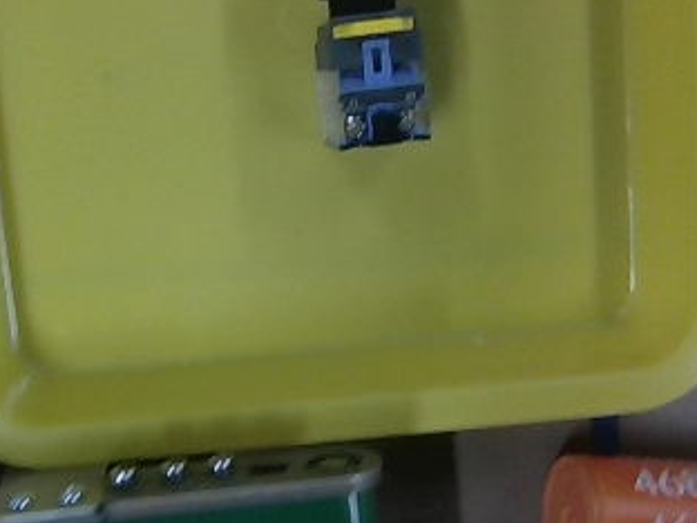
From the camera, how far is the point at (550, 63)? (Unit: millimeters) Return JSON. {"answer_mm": 352}
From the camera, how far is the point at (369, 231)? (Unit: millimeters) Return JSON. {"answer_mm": 355}
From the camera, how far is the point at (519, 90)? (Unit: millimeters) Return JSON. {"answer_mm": 352}
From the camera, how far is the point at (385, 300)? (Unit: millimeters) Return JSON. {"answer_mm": 360}
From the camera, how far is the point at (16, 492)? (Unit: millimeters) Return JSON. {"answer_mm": 307}
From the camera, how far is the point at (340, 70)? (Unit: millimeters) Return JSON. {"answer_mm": 306}
